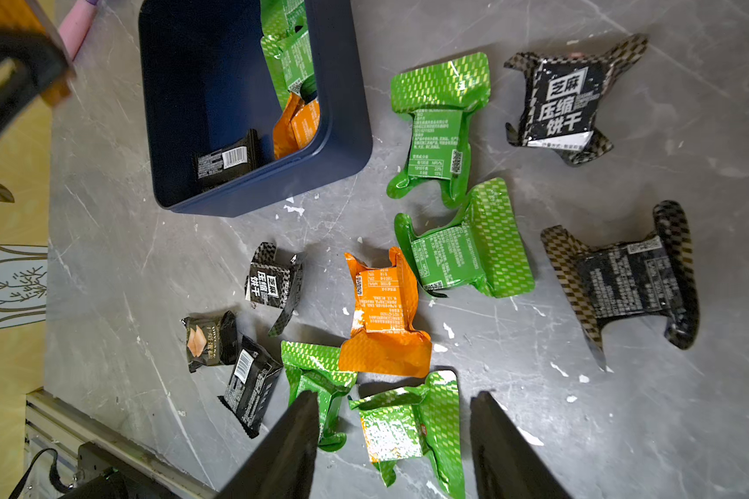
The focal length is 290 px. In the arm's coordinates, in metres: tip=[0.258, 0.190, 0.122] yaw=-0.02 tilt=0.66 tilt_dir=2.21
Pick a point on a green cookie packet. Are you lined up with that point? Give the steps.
Green cookie packet: pixel (408, 416)
Spot straight below the gripper: (462, 325)
Gap right in the picture ≈ -0.033 m
Gap up in the picture ≈ -0.057 m
Picture right, in the arm's axes = (cos(yaw), sin(yaw)) = (cos(-0.02), sin(-0.02)) = (1.000, -0.020)
Picture up, in the arm's axes = (-sin(yaw), cos(yaw)) = (0.020, 1.000)
Move = gap right × picture right + gap up × picture up = -0.033 × (1.000, -0.020) + (-0.057) × (0.020, 1.000) = (-0.034, -0.056) m
Goal = tip + move = (0.258, 0.190) + (-0.034, -0.056) = (0.224, 0.134) m
Distance to move = √((-0.034)² + (-0.056)²) = 0.066 m
Lined up (within 0.02 m)? 0.066 ≥ 0.02, so no
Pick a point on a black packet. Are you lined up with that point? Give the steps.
Black packet: pixel (245, 398)
Spot straight below the gripper: (462, 325)
Gap right in the picture ≈ -0.187 m
Gap up in the picture ≈ -0.077 m
Picture right, in the arm's axes = (cos(yaw), sin(yaw)) = (cos(-0.02), sin(-0.02)) = (1.000, -0.020)
Picture up, in the arm's axes = (-sin(yaw), cos(yaw)) = (0.020, 1.000)
Move = gap right × picture right + gap up × picture up = -0.187 × (1.000, -0.020) + (-0.077) × (0.020, 1.000) = (-0.189, -0.073) m
Goal = tip + move = (0.258, 0.190) + (-0.189, -0.073) = (0.069, 0.117) m
Distance to move = √((-0.189)² + (-0.073)²) = 0.203 m
Lined up (within 0.02 m)? 0.203 ≥ 0.02, so no
